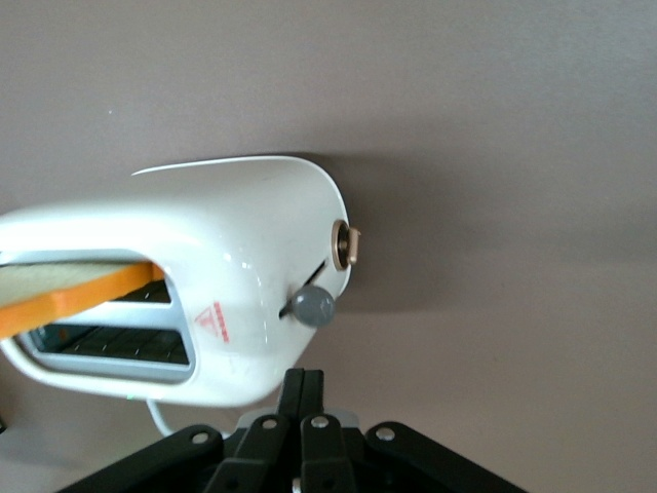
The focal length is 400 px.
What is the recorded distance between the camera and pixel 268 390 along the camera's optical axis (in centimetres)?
23.3

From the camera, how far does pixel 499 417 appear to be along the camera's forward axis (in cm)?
37.0

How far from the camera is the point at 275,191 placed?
254mm

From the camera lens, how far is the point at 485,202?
12.02 inches

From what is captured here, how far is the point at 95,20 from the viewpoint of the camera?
1.124 feet

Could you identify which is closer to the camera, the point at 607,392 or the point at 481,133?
the point at 481,133

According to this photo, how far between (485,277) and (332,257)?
0.135 metres

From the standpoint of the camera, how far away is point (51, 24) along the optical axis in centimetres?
35.6

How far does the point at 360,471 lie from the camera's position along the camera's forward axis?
80 mm

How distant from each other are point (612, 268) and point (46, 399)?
72.6cm

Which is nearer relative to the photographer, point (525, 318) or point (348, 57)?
point (348, 57)

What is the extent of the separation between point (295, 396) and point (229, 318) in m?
0.089

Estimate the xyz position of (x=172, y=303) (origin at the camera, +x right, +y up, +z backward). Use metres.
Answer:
(-0.089, -0.031, -0.220)

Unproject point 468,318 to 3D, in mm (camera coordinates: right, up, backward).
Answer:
(118, -62, -344)

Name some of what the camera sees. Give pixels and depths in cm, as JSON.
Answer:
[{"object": "toaster", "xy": [206, 267], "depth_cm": 19.9}, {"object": "grey button", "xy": [313, 306], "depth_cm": 20.6}]

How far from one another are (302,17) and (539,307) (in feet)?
0.968

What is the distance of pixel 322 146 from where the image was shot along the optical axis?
1.069ft
